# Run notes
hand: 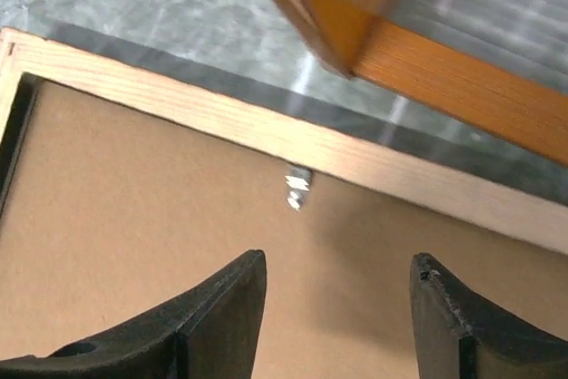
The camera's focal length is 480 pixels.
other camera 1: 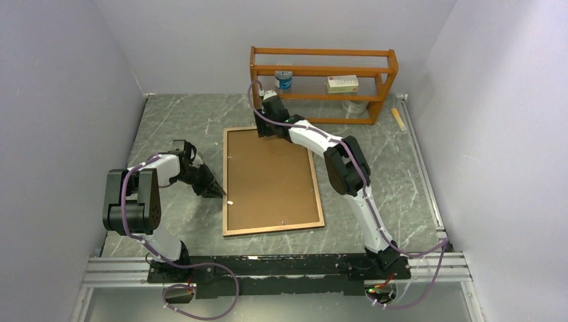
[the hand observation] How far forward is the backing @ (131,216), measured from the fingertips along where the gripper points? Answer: 0.037 meters
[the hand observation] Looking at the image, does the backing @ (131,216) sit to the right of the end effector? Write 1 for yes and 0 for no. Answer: 0
